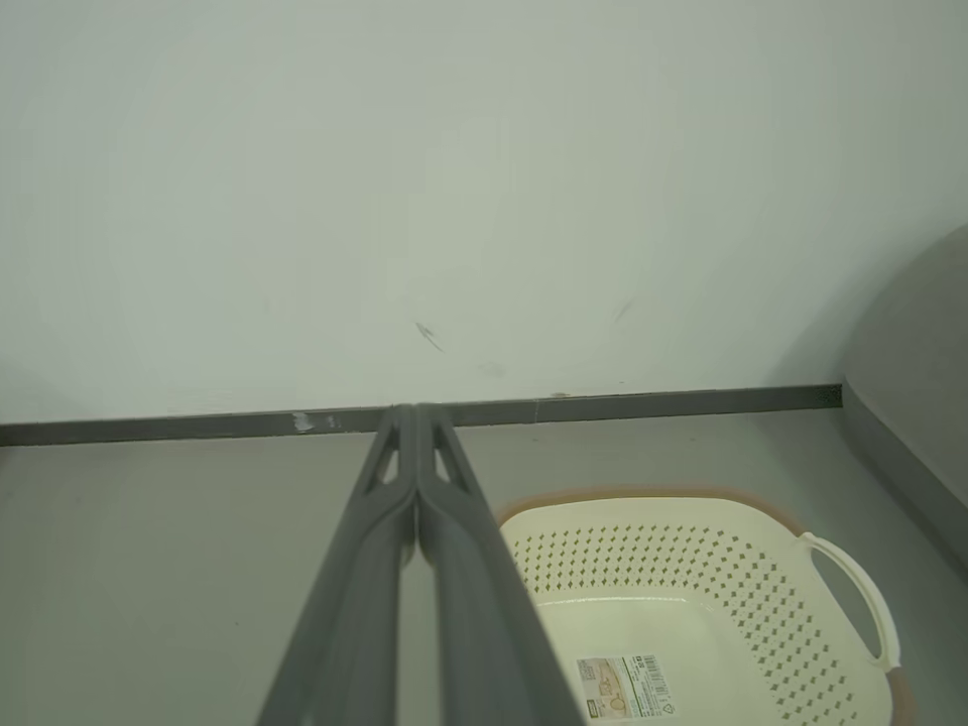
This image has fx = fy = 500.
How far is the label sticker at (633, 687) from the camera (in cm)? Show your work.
Actual span ≈ 7.7 cm
Edge pixels: (584, 690), (667, 685)
Apparent span = √((667 - 584)² + (690 - 685)²) = 83 px
Depth = focal length · actual span / apparent span = 500 · 7.7 / 83 = 46.4 cm
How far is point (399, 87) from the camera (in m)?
0.460
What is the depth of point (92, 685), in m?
0.445
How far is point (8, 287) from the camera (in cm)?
59.9
